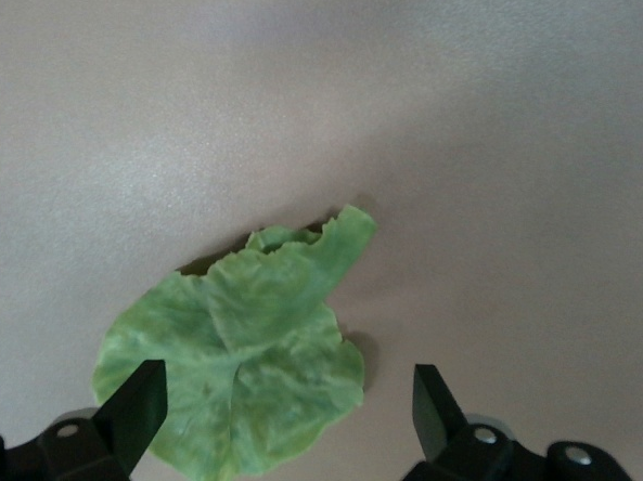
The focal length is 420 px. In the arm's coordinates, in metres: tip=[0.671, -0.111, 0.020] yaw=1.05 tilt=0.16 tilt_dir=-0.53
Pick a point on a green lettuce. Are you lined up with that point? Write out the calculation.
Green lettuce: pixel (264, 372)
Spot straight below the gripper: (293, 357)
Gap right in the image ≈ -0.013 m
Gap up in the image ≈ -0.007 m
Image right, in the arm's axes = (cos(yaw), sin(yaw)) = (cos(1.05), sin(1.05)) = (0.498, 0.867)
Image up, in the arm's axes = (-sin(yaw), cos(yaw)) = (-0.867, 0.498)
Move = gap right × image right + gap up × image up = -0.013 × (0.498, 0.867) + (-0.007) × (-0.867, 0.498) = (0.000, -0.015) m
Target = tip + move = (0.671, -0.111) + (0.000, -0.015) = (0.671, -0.126) m
Length of the move = √(0.000² + (-0.015)²) = 0.015 m
Lined up (within 0.02 m)? 0.015 < 0.02, so yes
